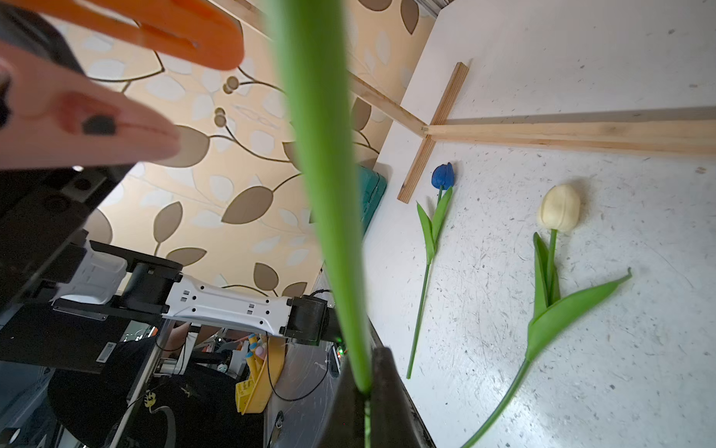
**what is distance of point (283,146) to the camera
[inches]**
The camera is 27.8 inches from point (283,146).

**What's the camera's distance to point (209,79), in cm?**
Point (209,79) sits about 62.2 centimeters away.

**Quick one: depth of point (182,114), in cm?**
It's roughly 62.5 centimeters from the lens.

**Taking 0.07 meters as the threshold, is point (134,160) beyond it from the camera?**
yes

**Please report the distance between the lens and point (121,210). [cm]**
The depth is 65.5 centimeters.

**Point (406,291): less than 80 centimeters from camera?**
yes

